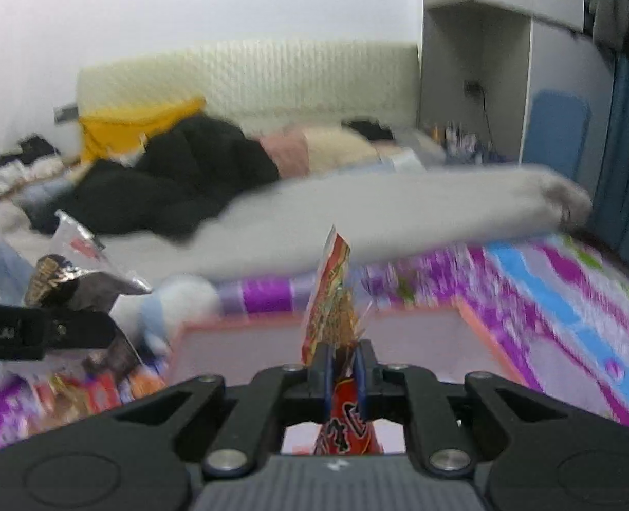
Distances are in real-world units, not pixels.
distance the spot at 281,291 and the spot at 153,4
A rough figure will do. They're about 179 cm apart.
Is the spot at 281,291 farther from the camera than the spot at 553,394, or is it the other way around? I'd go with the spot at 281,291.
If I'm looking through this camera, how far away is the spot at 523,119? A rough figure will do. It's about 160 cm away.
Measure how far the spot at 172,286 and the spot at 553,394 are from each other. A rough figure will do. About 52 cm apart.
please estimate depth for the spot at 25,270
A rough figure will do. Depth: 47 cm.
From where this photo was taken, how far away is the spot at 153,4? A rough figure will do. I'd say 151 cm.
